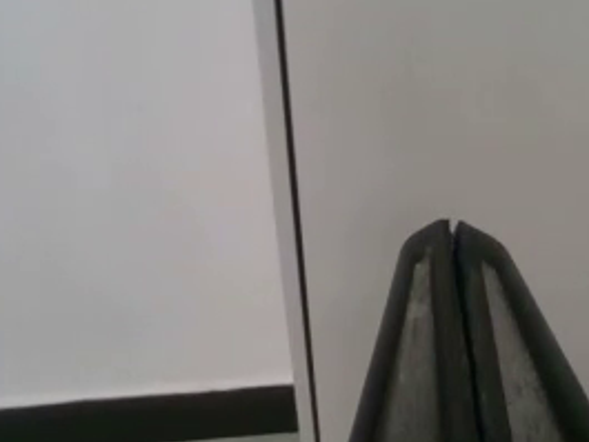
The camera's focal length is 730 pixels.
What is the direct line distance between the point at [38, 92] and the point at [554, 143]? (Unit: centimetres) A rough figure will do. 42 cm
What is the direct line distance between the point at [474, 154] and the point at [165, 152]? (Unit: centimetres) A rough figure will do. 35 cm
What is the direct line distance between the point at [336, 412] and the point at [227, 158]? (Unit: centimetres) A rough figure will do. 28 cm
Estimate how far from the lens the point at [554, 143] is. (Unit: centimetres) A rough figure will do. 33 cm
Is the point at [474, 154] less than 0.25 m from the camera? no
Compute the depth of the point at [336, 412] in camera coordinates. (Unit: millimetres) 409 mm
